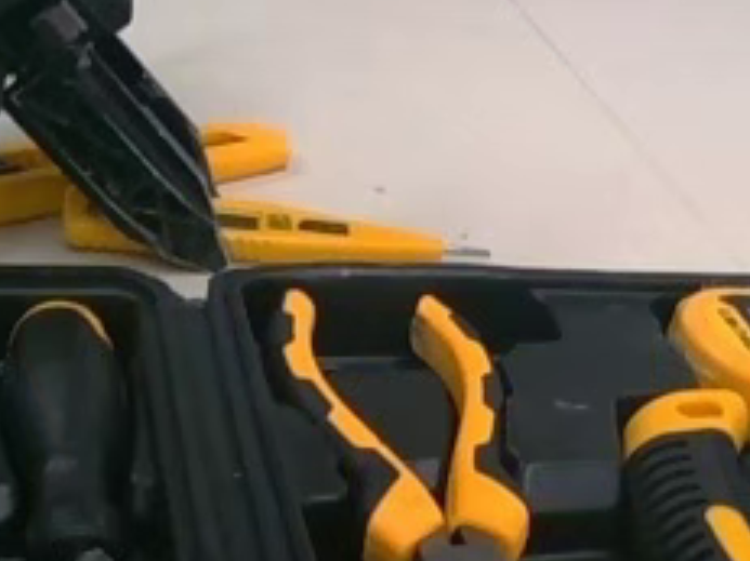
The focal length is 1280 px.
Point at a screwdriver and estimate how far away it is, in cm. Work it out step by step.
Position in the image: (60, 393)
Endpoints: (9, 446), (128, 424)
Apparent size = √((128 - 9)² + (446 - 424)²) = 121 px
True size ≈ 2.3 cm
Distance = focal length × true size / apparent size = 1280 × 2.3 / 121 = 24.3 cm
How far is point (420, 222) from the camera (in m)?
0.419
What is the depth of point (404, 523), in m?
0.257
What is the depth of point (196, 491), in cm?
24.9
